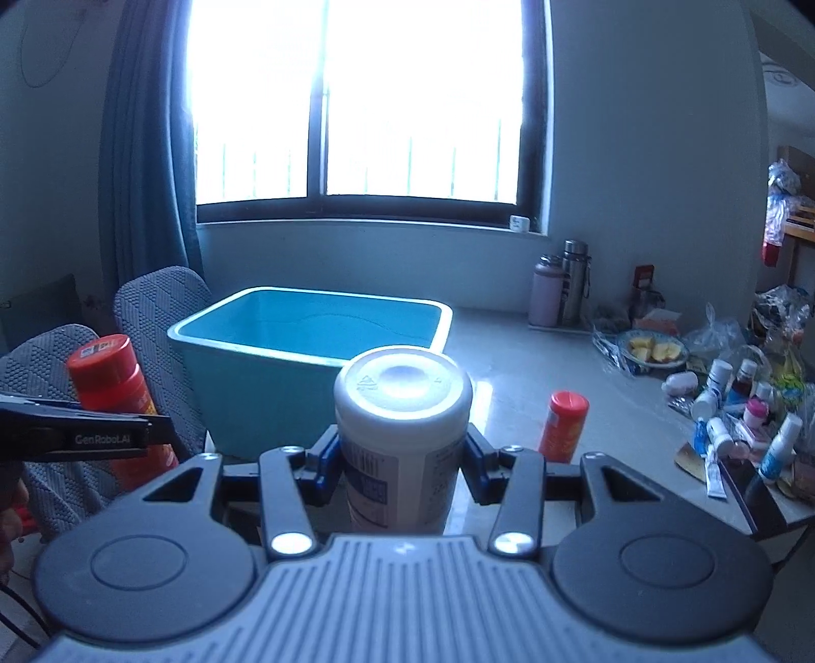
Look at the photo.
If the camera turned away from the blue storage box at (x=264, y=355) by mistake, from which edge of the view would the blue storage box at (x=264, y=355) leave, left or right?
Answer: left
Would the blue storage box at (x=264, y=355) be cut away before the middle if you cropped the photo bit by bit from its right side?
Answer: no
